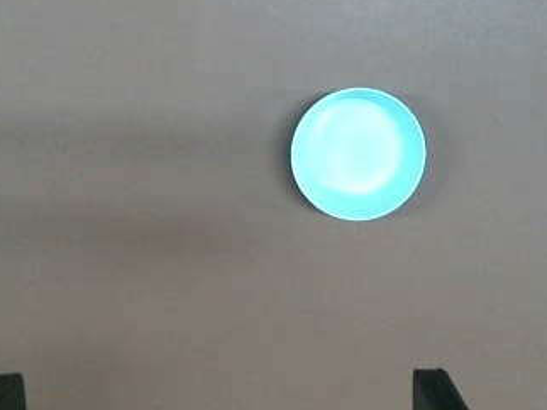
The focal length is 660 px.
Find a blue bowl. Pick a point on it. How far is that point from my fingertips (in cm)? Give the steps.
Where the fingertips would meet: pixel (220, 382), depth ~ 16.4 cm
Blue bowl: pixel (356, 155), depth ~ 62.6 cm
Ahead = object depth - fingertip depth = 62.6 - 16.4 = 46.2 cm
Right of the fingertips ~ 10.0 cm
Down from the fingertips ~ -4.9 cm
Straight-line distance = sqrt(ahead**2 + right**2 + down**2) = sqrt(46.2**2 + 10.0**2 + (-4.9)**2) = 47.5 cm
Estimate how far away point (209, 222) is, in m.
0.66
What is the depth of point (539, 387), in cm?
66.9
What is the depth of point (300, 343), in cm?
67.1
